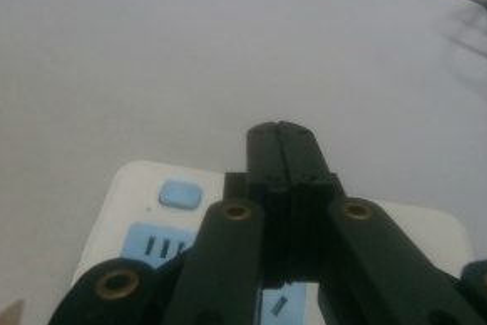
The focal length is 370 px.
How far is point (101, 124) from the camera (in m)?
0.218
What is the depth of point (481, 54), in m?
0.301
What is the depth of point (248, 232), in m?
0.065
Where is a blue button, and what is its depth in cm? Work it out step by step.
Pixel: (181, 193)
Edges: (161, 192), (199, 197)
Size in pixels = √((199 − 161)² + (197 − 192)²) = 38 px
True size ≈ 1.7 cm
Distance from the camera = focal length × true size ÷ size in pixels = 370 × 1.7 ÷ 38 = 16.6 cm
